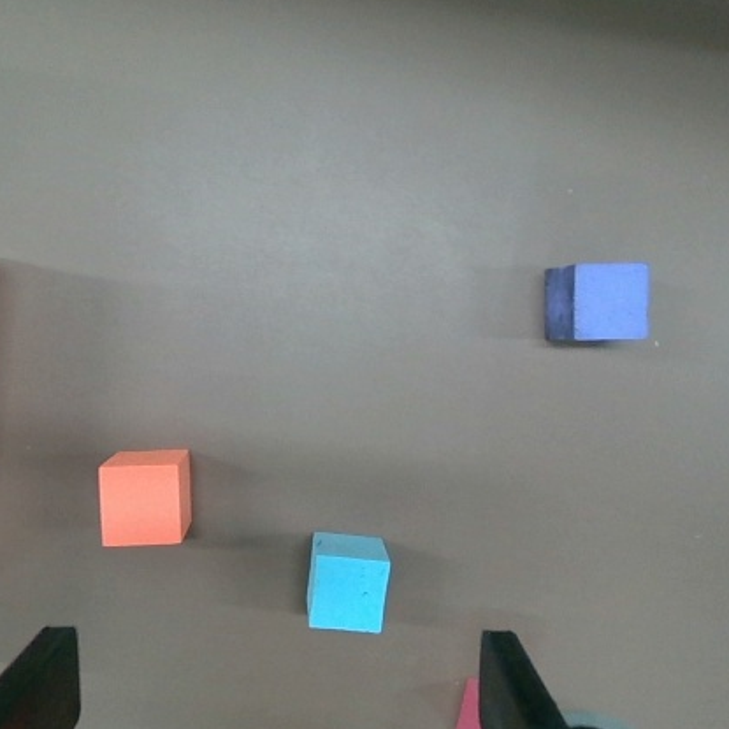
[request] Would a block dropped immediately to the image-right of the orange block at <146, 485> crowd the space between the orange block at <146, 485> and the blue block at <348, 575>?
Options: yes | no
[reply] yes
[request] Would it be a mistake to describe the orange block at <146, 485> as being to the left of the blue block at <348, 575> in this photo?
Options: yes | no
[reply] no
